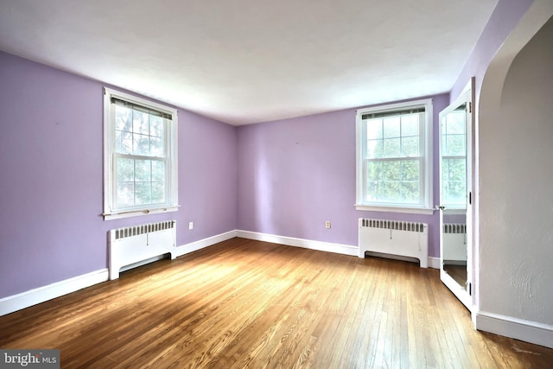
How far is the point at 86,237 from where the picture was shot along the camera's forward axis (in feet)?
8.63

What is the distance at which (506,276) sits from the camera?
5.87 ft

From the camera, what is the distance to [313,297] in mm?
2404

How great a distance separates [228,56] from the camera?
2.16m

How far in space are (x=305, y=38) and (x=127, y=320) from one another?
2.91 metres

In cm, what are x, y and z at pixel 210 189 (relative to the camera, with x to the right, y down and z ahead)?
(-127, 10, 431)

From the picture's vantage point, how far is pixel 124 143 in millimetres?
3018

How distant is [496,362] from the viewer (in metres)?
1.52

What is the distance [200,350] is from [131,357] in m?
0.47

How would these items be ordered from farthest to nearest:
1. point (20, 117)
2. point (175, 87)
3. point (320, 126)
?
1. point (320, 126)
2. point (175, 87)
3. point (20, 117)

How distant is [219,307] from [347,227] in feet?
7.87

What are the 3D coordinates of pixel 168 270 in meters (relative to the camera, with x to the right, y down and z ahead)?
(-1.52, 1.21, 3.16)

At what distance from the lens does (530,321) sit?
5.65 ft

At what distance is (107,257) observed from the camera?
281 cm

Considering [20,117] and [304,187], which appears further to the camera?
[304,187]

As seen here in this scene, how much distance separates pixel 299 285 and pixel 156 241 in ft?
7.14

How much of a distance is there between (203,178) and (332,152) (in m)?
2.38

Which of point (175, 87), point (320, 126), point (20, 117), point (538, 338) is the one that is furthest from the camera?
point (320, 126)

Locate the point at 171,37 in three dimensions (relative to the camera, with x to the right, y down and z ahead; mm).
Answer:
(-872, -1220, 1863)

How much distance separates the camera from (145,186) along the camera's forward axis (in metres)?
3.29

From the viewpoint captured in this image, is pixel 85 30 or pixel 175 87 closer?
pixel 85 30

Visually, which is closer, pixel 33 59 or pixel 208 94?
pixel 33 59

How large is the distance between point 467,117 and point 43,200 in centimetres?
429
